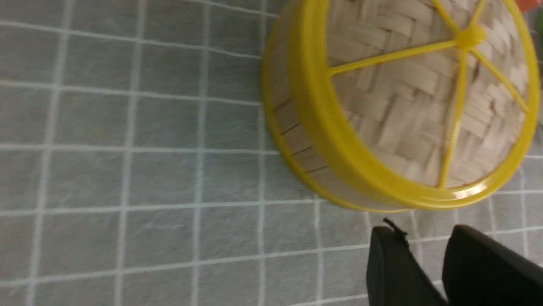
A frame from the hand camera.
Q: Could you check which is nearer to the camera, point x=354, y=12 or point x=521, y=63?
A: Point x=354, y=12
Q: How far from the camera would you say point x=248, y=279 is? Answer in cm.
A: 28 cm
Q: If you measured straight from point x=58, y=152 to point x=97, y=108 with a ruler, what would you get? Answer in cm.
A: 4 cm
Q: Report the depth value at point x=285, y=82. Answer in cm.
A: 27 cm
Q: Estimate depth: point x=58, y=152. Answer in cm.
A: 25 cm
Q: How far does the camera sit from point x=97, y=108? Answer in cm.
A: 26 cm
